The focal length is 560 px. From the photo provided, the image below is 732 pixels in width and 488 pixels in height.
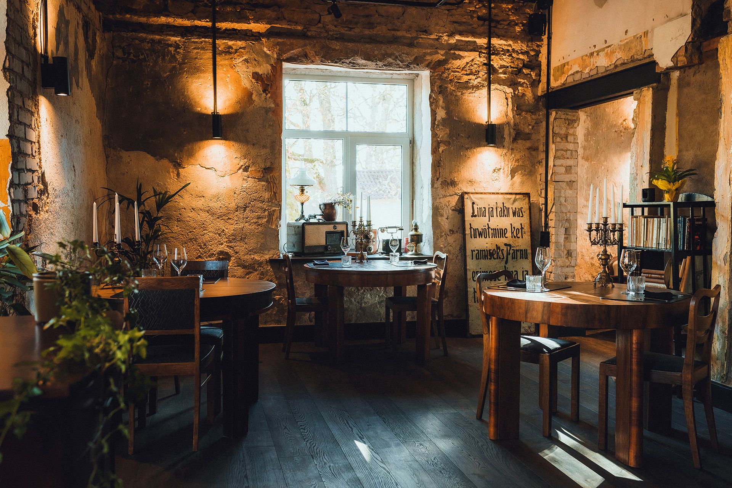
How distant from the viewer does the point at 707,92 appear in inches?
166

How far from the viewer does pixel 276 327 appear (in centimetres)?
537

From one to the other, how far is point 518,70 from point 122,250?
4.25 metres

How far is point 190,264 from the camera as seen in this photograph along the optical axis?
13.0ft

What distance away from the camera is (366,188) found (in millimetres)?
6094

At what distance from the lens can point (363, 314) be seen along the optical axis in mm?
5660

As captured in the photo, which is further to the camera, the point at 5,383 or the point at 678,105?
the point at 678,105

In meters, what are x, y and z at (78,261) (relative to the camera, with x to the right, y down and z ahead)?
(-2.01, 0.12, 3.93)

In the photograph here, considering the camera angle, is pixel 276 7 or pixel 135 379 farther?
pixel 276 7

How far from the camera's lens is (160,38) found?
5.08 metres

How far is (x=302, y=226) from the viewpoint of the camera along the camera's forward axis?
550 centimetres

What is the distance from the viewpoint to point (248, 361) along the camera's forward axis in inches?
130

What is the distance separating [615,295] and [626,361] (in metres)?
0.39

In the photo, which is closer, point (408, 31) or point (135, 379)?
point (135, 379)

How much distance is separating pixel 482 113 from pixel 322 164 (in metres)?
1.76

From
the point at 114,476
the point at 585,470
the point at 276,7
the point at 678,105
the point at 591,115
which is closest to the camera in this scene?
the point at 114,476

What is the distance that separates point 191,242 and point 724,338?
4272 millimetres

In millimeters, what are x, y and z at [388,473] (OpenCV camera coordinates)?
(106, 1072, 2625)

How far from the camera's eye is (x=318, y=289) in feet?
17.5

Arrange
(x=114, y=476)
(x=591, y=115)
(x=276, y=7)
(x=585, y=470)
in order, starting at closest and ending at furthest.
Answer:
(x=114, y=476) → (x=585, y=470) → (x=276, y=7) → (x=591, y=115)

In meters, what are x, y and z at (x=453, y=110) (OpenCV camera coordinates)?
(0.89, -1.36, 5.75)

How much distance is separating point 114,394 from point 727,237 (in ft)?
12.4

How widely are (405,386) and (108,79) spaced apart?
3711 millimetres
